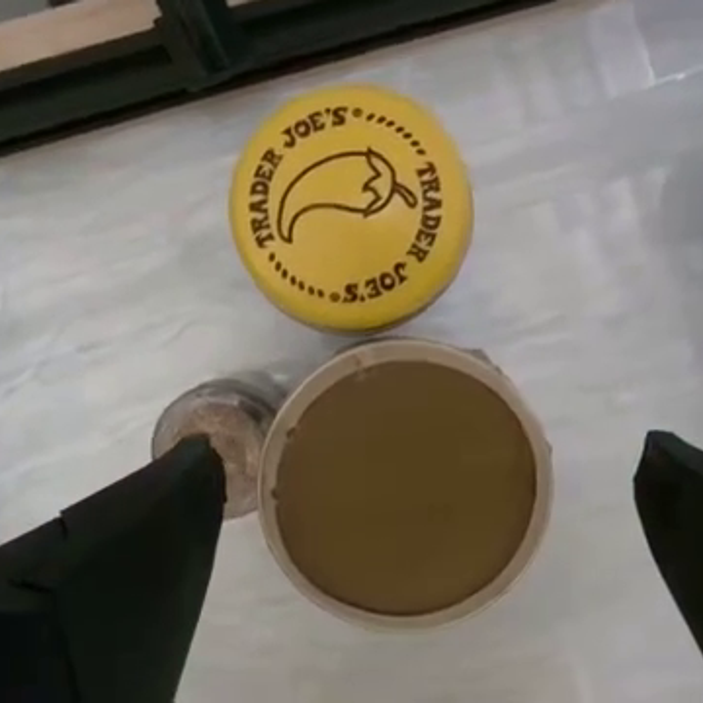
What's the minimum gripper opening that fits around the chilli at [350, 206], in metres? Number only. 0.048
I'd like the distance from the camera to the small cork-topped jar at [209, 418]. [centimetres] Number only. 17.8
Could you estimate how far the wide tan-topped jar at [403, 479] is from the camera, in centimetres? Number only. 12.7
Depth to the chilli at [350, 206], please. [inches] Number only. 4.9
